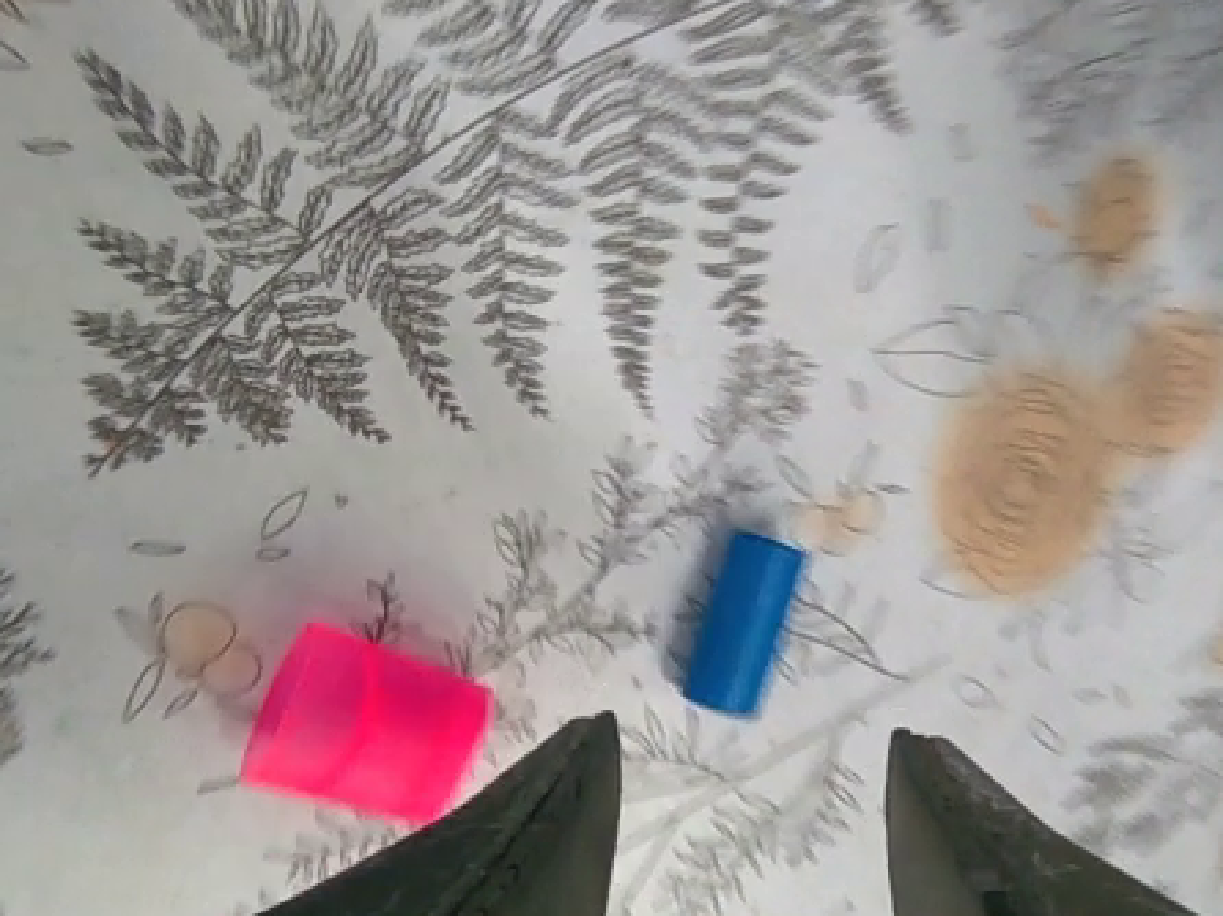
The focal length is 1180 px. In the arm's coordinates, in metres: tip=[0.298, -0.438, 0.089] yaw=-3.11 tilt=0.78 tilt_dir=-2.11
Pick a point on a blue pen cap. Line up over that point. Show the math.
Blue pen cap: at (728, 670)
Where the gripper would land: (576, 642)
Offset right in the image ≈ 0.024 m
Offset up in the image ≈ -0.006 m
Image right, in the arm's axes = (cos(yaw), sin(yaw)) = (cos(-3.11), sin(-3.11)) = (-1.000, -0.032)
Image up, in the arm's axes = (-sin(yaw), cos(yaw)) = (0.032, -1.000)
Move = offset right × image right + offset up × image up = 0.024 × (-1.000, -0.032) + (-0.006) × (0.032, -1.000) = (-0.024, 0.005) m
New position = tip + move = (0.298, -0.438) + (-0.024, 0.005) = (0.274, -0.433) m
Distance to move = √((-0.024)² + 0.005²) = 0.025 m
Lined up to begin with (within 0.02 m)? 0.025 ≥ 0.02, so no
